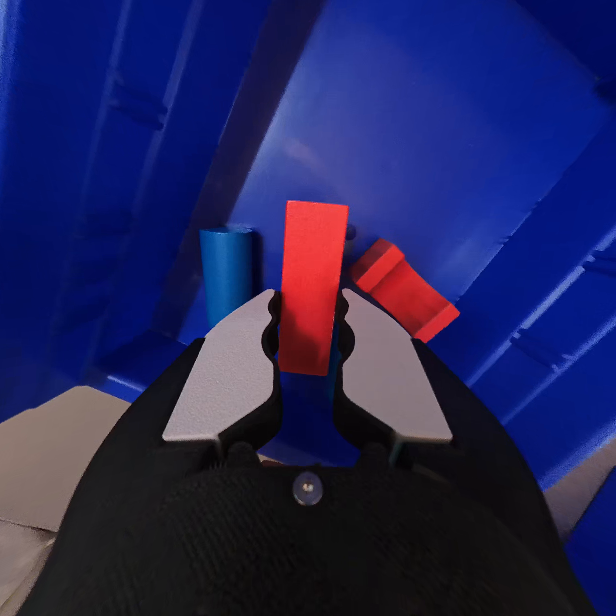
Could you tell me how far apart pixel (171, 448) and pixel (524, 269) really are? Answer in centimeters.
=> 18.7 cm
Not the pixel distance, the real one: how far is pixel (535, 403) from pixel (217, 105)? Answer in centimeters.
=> 20.9 cm
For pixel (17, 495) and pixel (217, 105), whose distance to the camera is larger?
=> pixel (17, 495)
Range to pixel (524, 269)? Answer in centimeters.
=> 14.8 cm
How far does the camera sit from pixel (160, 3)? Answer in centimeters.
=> 7.9 cm
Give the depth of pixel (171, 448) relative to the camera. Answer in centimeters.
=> 6.1 cm
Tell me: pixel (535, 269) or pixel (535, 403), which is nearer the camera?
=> pixel (535, 403)
